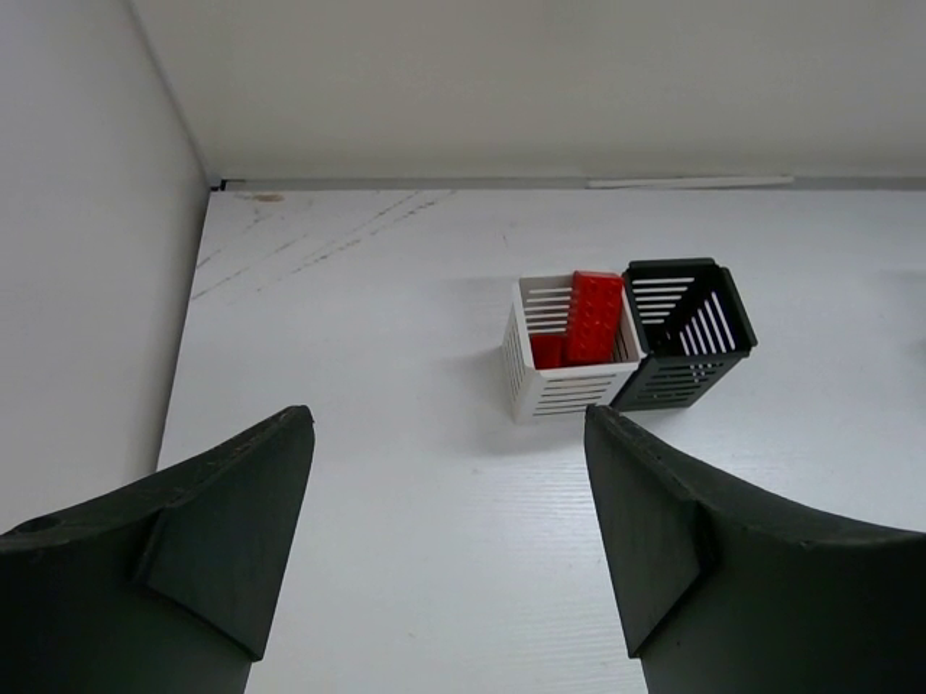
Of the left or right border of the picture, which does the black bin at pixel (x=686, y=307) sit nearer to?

right

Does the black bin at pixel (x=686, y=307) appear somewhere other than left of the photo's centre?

yes

